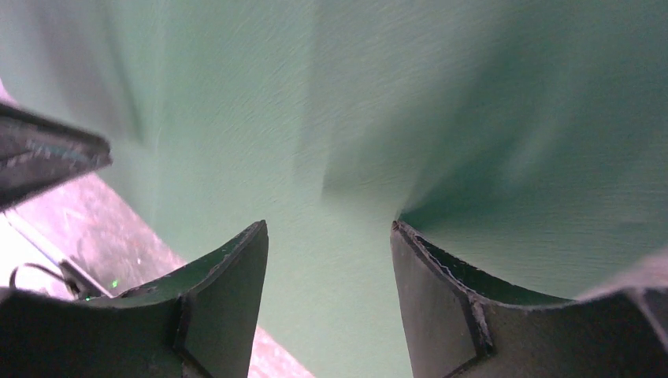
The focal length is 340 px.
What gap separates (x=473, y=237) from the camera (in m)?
0.14

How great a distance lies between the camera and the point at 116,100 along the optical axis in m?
0.23

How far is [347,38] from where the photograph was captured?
0.415ft

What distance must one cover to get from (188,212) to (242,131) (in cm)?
10.5

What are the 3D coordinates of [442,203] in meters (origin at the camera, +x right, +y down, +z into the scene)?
(0.044, 0.005, 0.137)

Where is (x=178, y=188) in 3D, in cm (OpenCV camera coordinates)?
(-11.1, -0.1, 24.4)

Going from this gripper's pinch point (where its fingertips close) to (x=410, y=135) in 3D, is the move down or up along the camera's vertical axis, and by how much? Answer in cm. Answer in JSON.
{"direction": "up", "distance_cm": 3.8}

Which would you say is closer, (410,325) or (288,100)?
(410,325)

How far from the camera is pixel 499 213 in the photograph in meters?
0.13

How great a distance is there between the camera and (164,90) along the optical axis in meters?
0.20

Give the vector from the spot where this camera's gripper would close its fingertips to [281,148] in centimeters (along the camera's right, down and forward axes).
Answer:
(-2.4, -3.8, 2.1)

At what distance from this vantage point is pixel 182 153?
0.725ft

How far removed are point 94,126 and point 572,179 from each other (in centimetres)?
31.7

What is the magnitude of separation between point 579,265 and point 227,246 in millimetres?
123

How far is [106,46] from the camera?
0.694ft

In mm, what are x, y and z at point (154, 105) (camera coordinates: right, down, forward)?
(-112, -54, 213)

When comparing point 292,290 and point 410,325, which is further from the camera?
point 292,290

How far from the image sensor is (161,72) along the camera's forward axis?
19.4 cm

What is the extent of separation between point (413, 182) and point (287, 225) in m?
0.09

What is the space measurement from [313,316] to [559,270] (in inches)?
5.97

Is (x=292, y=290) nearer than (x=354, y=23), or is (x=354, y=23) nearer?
(x=354, y=23)

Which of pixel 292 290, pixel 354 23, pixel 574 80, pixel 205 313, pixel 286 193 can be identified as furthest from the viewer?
pixel 292 290

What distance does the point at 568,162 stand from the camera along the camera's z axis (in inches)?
4.19

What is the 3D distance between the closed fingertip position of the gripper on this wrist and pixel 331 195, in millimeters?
23

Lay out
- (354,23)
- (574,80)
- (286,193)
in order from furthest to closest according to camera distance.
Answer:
1. (286,193)
2. (354,23)
3. (574,80)

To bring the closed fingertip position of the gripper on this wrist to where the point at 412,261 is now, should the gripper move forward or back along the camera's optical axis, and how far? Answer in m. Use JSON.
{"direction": "back", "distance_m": 0.040}

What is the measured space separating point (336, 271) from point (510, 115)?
0.400ft
